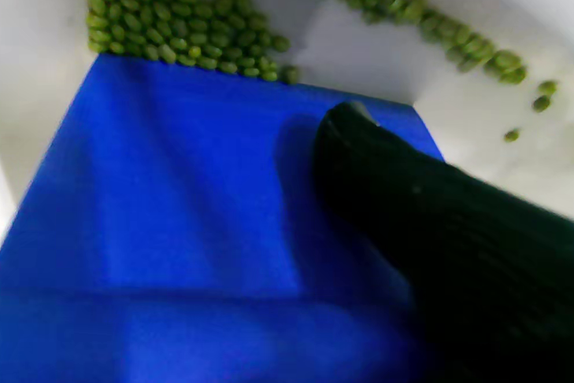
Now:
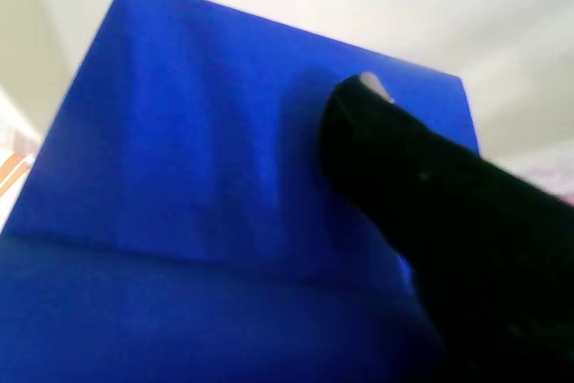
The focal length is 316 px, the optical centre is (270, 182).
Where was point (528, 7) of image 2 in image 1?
[462, 164]
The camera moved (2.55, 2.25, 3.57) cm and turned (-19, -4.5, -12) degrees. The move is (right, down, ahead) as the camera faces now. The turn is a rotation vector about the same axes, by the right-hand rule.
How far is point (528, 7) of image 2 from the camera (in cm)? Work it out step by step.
Match in image 1: (462, 164)
Lens distortion: small
Without the rotation = (462, 164) rotated by (19, 4.5, 12) degrees = (521, 99)
Shift in y = 99 - 7 = 92 px
Pixels from centre = 99 - 182 = -83 px
Depth = (focal length × move down - pixels from centre × move ahead) / shift = (316 × 2.25 - (-83) × 3.57) / 92 = (711 - (-296.31)) / 92 = 1007.31 / 92 = 10.9 cm
